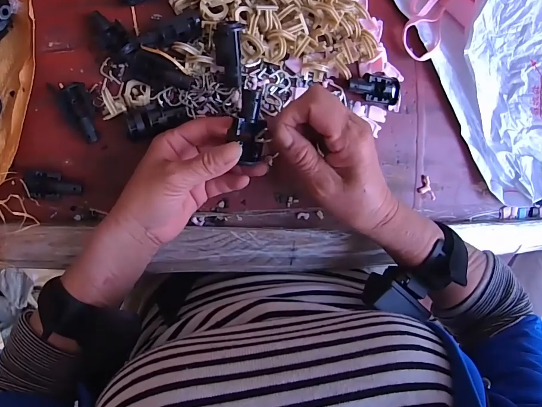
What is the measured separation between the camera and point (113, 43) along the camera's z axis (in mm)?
268

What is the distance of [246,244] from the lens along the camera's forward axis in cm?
32.1

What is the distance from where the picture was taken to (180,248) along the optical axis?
1.014ft

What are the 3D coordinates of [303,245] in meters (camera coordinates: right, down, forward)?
(0.030, 0.038, 0.332)

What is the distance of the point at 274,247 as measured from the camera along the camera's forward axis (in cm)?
32.6

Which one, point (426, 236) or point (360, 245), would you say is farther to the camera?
point (360, 245)

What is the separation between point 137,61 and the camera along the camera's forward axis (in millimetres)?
271

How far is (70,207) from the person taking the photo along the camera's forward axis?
0.29 metres

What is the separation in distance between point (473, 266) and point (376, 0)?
266 millimetres

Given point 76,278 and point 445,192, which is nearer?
point 76,278

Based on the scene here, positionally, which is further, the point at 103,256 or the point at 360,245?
the point at 360,245

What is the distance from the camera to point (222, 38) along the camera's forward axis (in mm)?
259

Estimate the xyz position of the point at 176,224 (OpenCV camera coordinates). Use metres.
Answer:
(-0.074, 0.016, 0.281)

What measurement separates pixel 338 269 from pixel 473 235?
160 mm

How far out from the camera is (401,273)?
299 mm

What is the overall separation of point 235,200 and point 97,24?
0.650 ft

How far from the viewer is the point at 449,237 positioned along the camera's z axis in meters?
0.28

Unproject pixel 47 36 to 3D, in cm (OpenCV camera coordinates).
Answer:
(-19.4, -15.2, 26.0)

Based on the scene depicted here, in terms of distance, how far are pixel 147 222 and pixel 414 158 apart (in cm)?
27.1

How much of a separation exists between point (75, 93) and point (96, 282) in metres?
0.16

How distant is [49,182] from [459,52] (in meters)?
0.42
